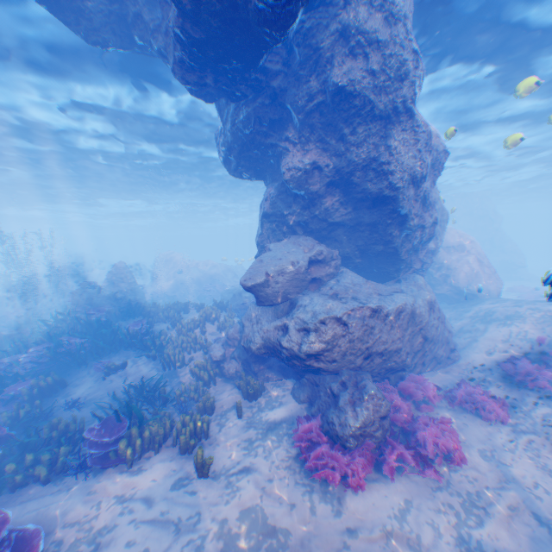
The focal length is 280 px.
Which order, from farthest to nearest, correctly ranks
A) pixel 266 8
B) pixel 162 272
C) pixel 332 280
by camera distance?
pixel 162 272 → pixel 332 280 → pixel 266 8

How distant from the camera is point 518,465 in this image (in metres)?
6.74

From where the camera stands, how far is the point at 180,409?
897 cm

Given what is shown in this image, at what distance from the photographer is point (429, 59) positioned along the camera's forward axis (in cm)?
1160

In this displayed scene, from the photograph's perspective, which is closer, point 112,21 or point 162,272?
point 112,21

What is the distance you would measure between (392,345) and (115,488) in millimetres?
7925

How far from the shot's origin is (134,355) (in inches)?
464

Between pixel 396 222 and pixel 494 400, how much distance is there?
6.30 m

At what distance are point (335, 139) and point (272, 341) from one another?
22.7 feet

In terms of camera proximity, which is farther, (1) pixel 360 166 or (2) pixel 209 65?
(1) pixel 360 166

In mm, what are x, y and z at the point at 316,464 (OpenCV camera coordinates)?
(921, 4329, 6340)

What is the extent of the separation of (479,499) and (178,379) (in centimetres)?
950

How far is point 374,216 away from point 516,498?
26.9 ft

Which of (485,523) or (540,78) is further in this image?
(540,78)

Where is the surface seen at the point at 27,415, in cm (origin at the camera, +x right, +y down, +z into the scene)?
(-748, 419, 830)

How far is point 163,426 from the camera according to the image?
25.1ft

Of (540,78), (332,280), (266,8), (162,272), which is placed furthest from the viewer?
(162,272)

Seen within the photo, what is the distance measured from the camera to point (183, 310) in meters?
16.3

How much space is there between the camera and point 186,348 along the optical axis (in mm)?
12203

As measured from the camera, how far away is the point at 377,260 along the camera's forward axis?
1149cm

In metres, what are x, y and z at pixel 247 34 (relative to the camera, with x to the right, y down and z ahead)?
(-0.64, -5.54, 6.32)

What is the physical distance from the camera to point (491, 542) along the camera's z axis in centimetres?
514

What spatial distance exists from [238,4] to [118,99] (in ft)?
35.9
